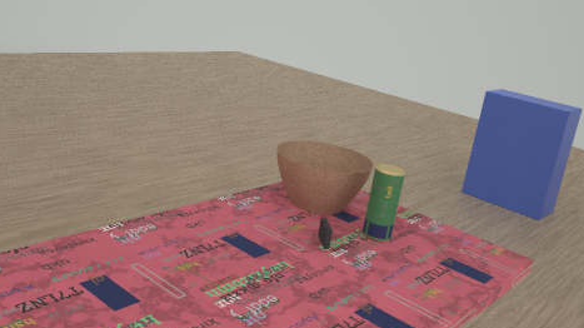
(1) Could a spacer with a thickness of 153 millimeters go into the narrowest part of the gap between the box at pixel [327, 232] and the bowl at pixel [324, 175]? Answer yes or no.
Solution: no
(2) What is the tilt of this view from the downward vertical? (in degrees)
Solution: 73
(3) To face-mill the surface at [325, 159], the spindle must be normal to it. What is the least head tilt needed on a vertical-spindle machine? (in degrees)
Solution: 71
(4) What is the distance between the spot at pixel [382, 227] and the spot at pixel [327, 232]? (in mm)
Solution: 122
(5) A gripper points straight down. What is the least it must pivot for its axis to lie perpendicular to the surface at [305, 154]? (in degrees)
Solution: 72
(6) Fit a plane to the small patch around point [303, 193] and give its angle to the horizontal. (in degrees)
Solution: 64
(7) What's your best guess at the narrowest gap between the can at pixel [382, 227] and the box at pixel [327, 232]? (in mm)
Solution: 81
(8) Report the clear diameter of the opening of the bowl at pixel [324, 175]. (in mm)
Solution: 192
